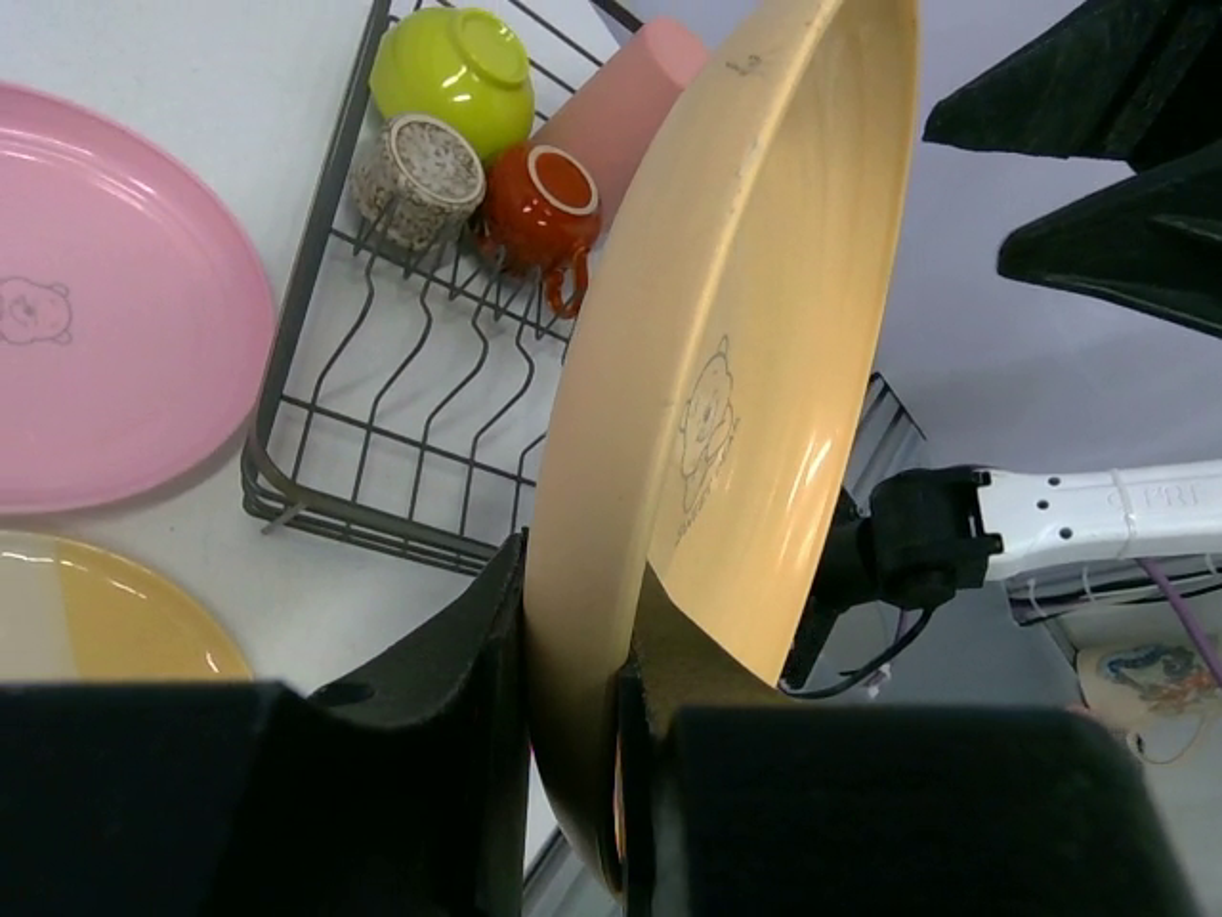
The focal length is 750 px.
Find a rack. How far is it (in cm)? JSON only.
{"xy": [405, 402], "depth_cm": 43.1}
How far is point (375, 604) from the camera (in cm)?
38.3
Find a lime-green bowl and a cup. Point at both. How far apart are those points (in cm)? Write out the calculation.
Lime-green bowl: pixel (451, 65), depth ~ 44.3 cm
Cup: pixel (417, 180), depth ~ 40.8 cm
Offset in the image plane ~ 8.3 cm
Depth offset = 44.3 - 40.8 = 3.5 cm
Straight-line distance = sqrt(offset in the image plane**2 + depth offset**2) = sqrt(8.3**2 + 3.5**2) = 9.0 cm
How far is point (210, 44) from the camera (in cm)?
43.3
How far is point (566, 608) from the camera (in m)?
0.091
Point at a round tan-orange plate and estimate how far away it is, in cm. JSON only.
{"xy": [715, 377], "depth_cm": 17.8}
